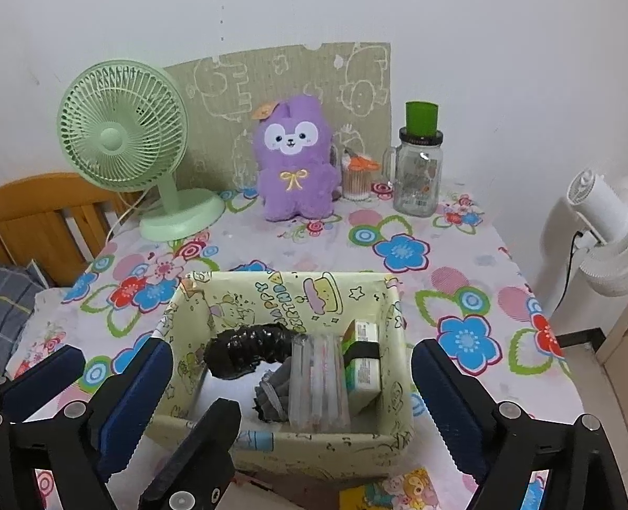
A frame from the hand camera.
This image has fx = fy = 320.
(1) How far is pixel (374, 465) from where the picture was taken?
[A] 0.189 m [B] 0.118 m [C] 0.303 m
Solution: A
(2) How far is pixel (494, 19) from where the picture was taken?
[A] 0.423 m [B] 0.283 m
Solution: A
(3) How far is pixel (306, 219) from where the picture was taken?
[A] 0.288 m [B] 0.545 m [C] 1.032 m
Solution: B
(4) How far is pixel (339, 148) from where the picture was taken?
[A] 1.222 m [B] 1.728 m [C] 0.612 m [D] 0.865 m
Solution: C
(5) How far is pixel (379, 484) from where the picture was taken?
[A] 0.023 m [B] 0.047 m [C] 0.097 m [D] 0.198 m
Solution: D
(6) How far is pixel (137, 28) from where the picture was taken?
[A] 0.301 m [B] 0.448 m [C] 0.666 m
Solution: B
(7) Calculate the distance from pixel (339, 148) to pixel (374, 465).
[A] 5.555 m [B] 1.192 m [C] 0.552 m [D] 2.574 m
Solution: C
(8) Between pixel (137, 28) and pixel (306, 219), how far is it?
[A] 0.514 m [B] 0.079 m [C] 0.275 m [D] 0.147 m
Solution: A
